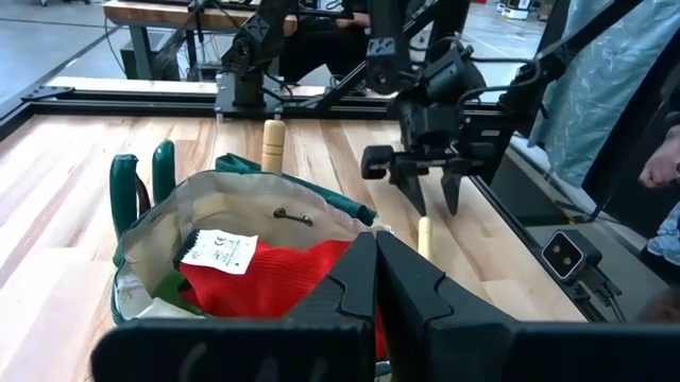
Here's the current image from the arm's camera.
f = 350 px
By my estimate, the point at x=405, y=281 is 72 mm from the camera.
The range from the camera to the point at x=78, y=123 is 590 mm.
The point at x=614, y=77 sits 1718 mm from the camera.
The range from the camera to the point at x=352, y=250 is 89 mm.
Between the point at x=598, y=101 and the point at x=239, y=144, the greater distance from the camera belongs to the point at x=598, y=101.
